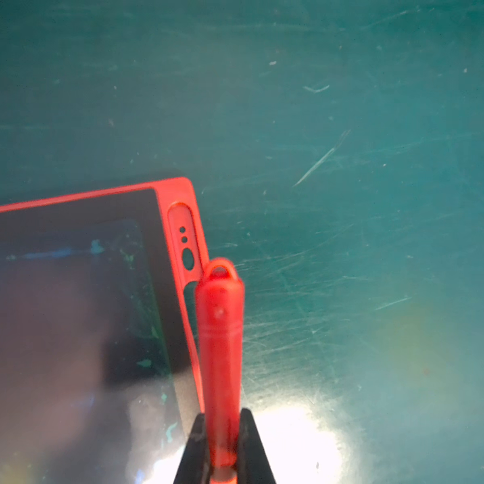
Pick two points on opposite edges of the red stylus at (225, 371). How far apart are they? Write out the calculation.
Real size ≈ 1.1 cm
Edge pixels: (201, 371), (240, 371)
Size in the image = 240 - 201 = 39 px
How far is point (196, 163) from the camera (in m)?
0.114
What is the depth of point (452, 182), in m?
0.139
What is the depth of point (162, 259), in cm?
11.1
